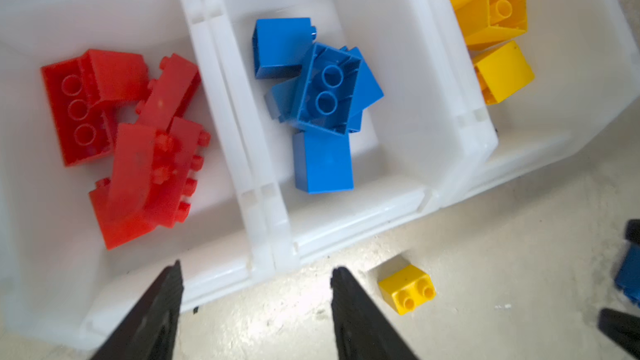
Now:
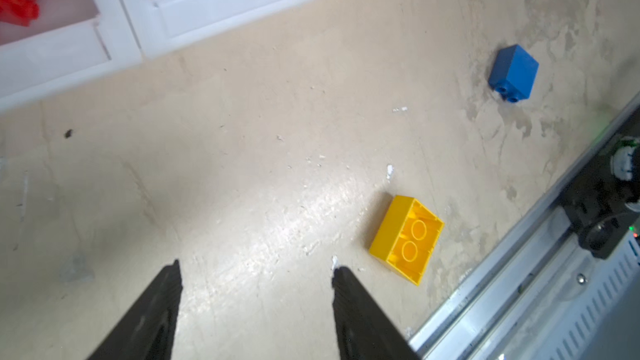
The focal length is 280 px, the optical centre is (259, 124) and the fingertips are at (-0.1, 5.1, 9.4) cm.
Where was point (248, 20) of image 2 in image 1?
[367, 234]
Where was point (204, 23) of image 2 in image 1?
[330, 244]
